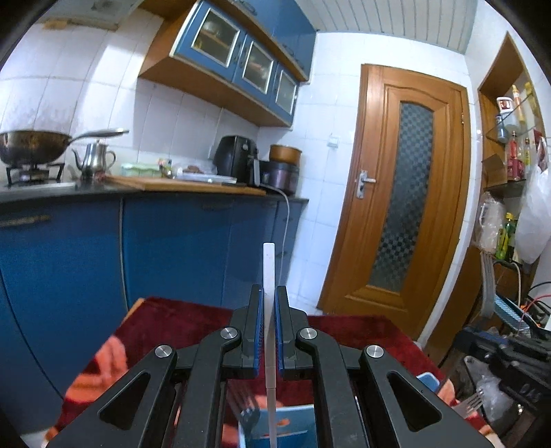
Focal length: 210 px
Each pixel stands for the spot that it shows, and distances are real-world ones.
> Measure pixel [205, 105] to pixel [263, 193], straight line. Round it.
about 73 cm
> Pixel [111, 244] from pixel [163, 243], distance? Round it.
about 18 cm
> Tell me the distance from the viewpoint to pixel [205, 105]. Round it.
about 109 cm
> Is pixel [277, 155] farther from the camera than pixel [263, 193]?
yep
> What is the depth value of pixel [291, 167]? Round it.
about 133 cm
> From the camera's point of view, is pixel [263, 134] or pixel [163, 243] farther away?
pixel [263, 134]
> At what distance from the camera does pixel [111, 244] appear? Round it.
about 44 cm
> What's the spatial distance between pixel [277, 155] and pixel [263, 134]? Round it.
about 41 cm
